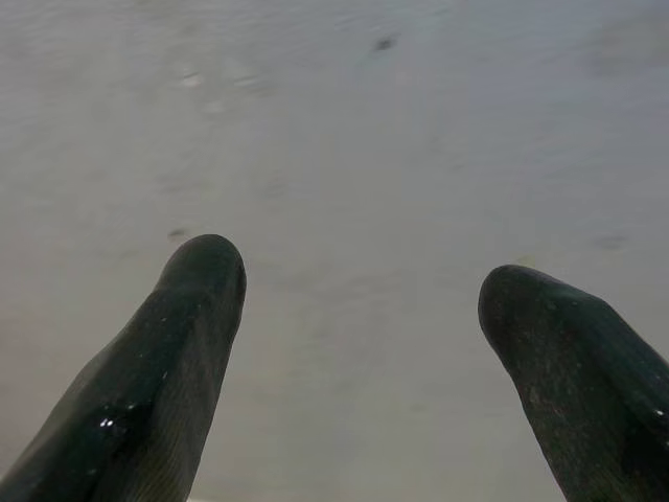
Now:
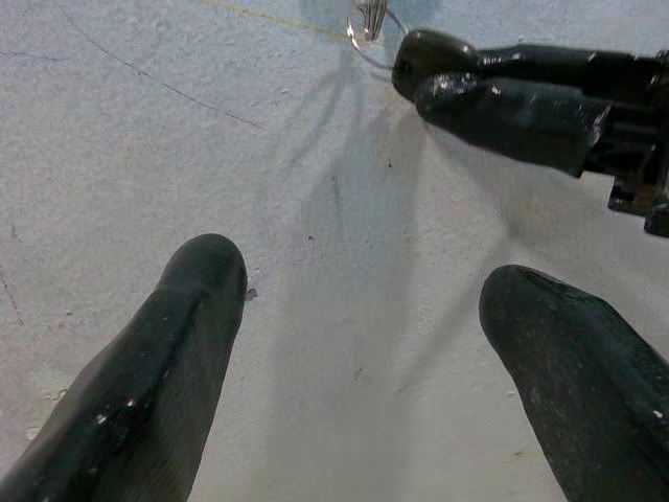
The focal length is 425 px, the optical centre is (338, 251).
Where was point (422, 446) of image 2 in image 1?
[433, 230]
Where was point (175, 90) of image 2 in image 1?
out of view
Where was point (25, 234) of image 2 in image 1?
out of view
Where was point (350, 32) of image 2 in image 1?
out of view
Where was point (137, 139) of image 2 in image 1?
out of view
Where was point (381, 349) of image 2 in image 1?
[429, 138]
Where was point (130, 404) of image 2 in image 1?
on the gripper
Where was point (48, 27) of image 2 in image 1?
out of view
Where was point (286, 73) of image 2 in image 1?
out of view
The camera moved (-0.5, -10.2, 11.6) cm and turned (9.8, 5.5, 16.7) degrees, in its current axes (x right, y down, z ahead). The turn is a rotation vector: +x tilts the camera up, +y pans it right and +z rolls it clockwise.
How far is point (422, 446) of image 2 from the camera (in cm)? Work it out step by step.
In image 1: (433, 230)
Lens distortion: small
Without the rotation = (433, 230) rotated by (-9.8, -5.5, -16.7) degrees = (392, 281)
Shift in y = 281 - 446 = -165 px
Pixels from centre = 281 - 251 = 30 px
Depth = (focal length * move down - pixels from centre * move ahead) / shift = (425 * (-10.2) - 30 * 11.6) / (-165) = (-4335 - 348) / (-165) = -4683 / (-165) = 28.4 cm
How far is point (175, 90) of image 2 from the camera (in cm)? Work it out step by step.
In image 1: out of view, so can't triangulate
Depth ~ 17.5 cm
